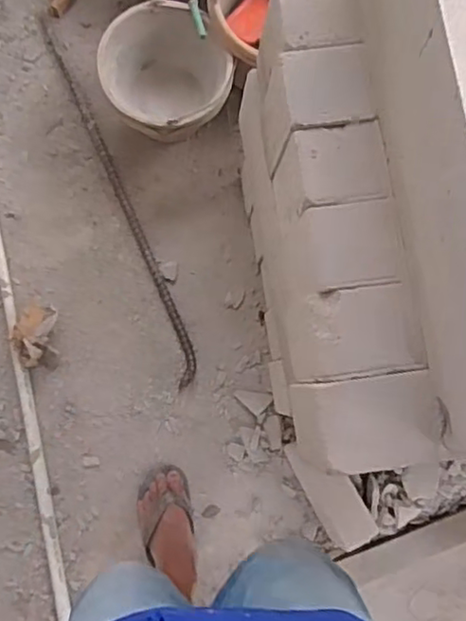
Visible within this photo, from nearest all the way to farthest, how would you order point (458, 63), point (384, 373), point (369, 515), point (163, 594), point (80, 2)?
point (458, 63), point (384, 373), point (163, 594), point (369, 515), point (80, 2)

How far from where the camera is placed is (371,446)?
27.67 inches

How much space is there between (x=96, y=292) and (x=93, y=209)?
0.572 ft

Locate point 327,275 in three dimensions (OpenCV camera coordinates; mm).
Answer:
(109, -41, 736)

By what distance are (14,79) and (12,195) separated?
0.262m

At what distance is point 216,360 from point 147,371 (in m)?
0.143

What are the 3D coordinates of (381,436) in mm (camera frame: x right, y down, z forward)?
(161, 136, 705)

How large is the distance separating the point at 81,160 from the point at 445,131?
0.920 metres

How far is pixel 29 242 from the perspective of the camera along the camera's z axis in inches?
51.00

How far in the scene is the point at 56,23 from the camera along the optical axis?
131.6 cm

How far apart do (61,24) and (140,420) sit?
34.13 inches

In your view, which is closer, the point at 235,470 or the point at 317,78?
the point at 317,78

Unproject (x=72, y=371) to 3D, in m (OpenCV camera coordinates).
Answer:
(-0.326, 0.122, 1.281)

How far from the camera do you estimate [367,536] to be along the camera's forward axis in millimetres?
1204

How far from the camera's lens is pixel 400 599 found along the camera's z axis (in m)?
1.281

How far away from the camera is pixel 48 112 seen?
1.331 m

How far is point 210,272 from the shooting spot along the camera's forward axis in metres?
1.321

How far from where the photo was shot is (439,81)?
57.2cm

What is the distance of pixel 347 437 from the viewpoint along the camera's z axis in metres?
0.703

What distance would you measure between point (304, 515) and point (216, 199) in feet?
2.163

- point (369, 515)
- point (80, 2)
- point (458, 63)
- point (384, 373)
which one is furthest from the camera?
point (80, 2)
